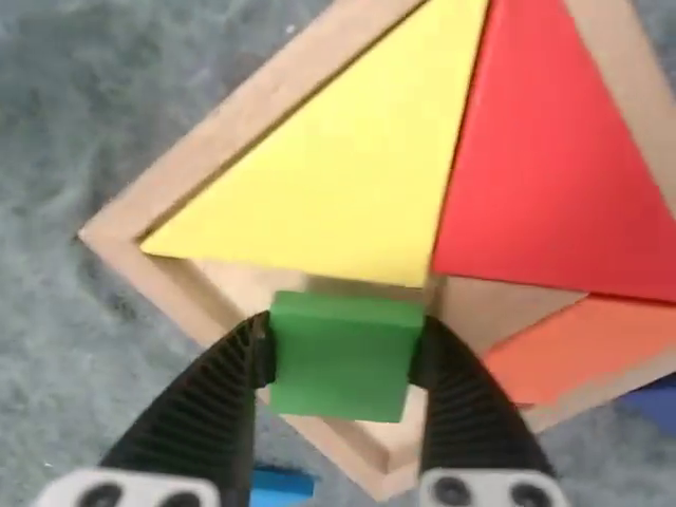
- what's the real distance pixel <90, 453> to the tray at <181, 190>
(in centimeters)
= 11.2
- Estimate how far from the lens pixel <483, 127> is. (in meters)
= 0.106
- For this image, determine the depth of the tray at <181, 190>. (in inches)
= 4.5
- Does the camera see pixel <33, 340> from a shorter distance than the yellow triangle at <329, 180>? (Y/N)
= N
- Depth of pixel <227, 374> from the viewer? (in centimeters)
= 10.0
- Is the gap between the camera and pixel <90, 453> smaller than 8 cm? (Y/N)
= N
